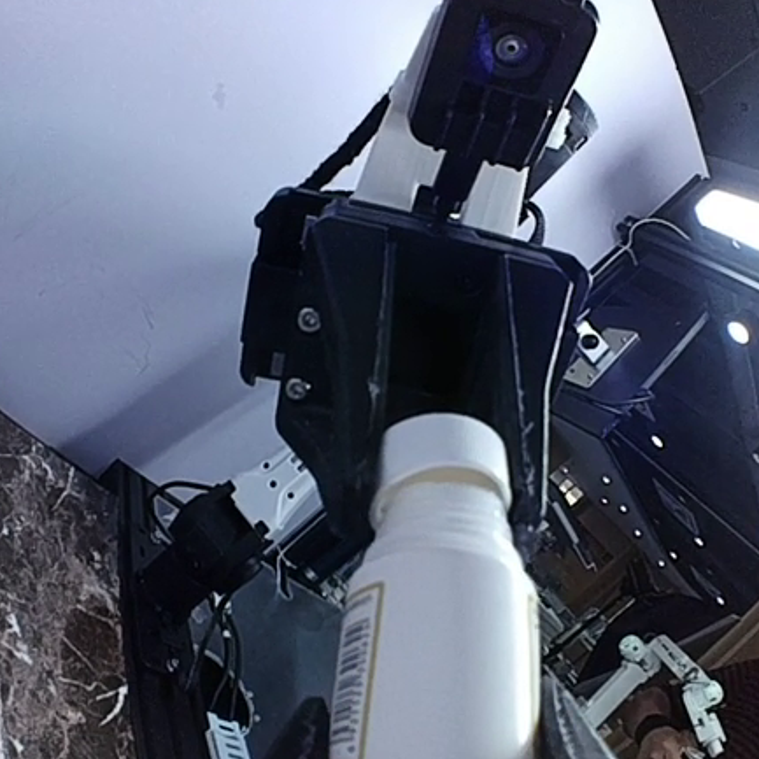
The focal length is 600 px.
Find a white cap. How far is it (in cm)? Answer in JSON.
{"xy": [442, 440], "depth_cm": 10.9}
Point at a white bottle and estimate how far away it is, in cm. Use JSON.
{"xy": [433, 705], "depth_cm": 7.4}
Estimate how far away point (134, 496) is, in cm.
65.6
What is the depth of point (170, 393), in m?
0.687
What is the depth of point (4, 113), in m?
0.447
